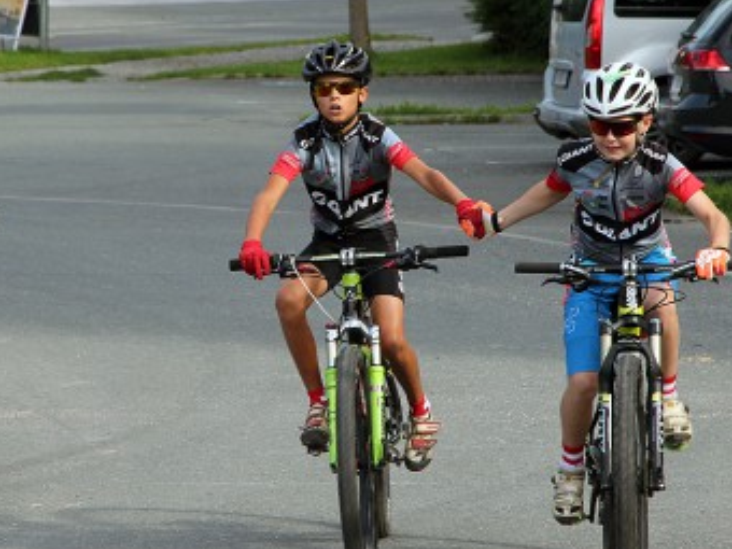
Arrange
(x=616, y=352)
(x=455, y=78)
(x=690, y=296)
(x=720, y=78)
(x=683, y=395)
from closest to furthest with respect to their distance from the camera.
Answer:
(x=616, y=352), (x=683, y=395), (x=690, y=296), (x=720, y=78), (x=455, y=78)

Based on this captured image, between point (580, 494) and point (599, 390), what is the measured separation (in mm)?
486

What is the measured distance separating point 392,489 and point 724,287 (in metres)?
10.00

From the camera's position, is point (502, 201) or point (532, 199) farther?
point (502, 201)

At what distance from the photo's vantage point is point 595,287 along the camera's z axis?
13819mm

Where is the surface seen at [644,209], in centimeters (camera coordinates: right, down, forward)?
(85, -20, 1407)

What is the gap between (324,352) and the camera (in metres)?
22.7

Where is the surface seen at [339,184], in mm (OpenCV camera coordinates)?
(-86, -289, 14803)

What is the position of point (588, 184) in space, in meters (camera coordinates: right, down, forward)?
(0.68, -0.27, 14.05)

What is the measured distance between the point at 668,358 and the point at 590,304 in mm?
582

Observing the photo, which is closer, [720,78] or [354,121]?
[354,121]

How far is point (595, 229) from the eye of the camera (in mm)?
14197

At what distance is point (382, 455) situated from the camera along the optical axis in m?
13.9

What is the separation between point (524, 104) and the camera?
5233cm

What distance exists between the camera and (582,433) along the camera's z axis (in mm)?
13830

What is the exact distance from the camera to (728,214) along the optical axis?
31.6m

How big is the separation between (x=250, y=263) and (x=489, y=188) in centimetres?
2172

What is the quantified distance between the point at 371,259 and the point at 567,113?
2298cm

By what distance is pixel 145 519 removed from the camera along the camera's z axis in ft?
50.3

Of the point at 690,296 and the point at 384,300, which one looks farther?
the point at 690,296

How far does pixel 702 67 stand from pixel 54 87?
2570cm

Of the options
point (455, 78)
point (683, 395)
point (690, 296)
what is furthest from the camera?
point (455, 78)

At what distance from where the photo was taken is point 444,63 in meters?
64.9
